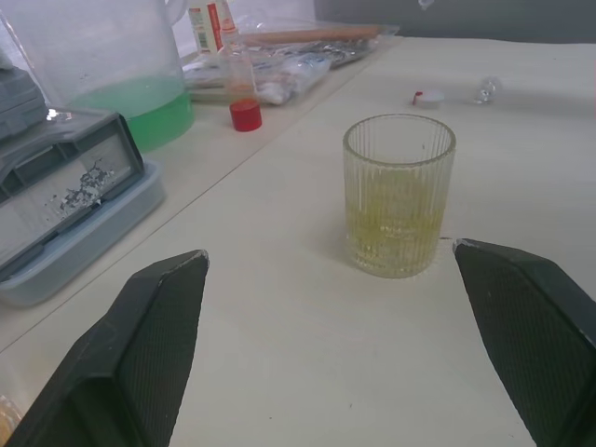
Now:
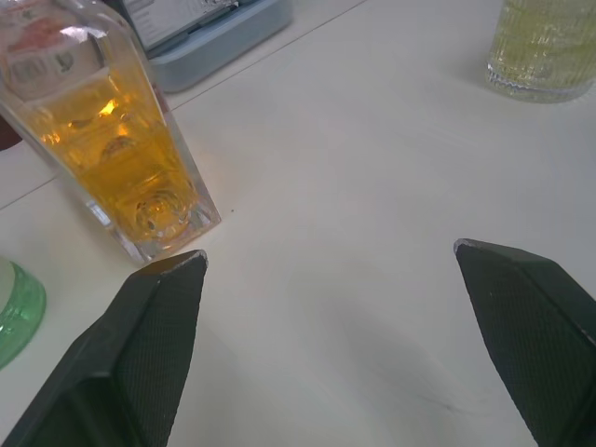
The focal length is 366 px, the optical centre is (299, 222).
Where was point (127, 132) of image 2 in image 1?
out of view
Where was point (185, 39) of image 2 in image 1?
[40, 252]
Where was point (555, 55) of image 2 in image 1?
[400, 239]
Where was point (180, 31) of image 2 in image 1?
[33, 245]
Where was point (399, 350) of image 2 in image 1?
out of view
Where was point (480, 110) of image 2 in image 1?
[348, 295]
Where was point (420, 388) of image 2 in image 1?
out of view
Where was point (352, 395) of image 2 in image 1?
out of view
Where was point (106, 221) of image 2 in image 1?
out of view
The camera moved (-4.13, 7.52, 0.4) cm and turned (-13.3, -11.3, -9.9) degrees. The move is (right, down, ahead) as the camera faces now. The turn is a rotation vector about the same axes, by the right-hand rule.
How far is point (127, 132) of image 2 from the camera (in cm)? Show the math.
In image 1: out of view, so can't triangulate
Estimated depth ~ 15.1 cm
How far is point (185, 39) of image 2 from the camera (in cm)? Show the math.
In image 1: (40, 252)
Lens distortion: small
Without the rotation = (40, 252) rotated by (13.3, 11.3, 9.9) degrees = (138, 133)
Shift in y = 133 - 39 = 94 px
Pixels from centre = 133 - 222 = -89 px
Depth = (focal length * move down - pixels from centre * move ahead) / shift = (366 * 7.52 - (-89) * 0.4) / 94 = (2752.32 - (-35.6)) / 94 = 2787.92 / 94 = 29.7 cm
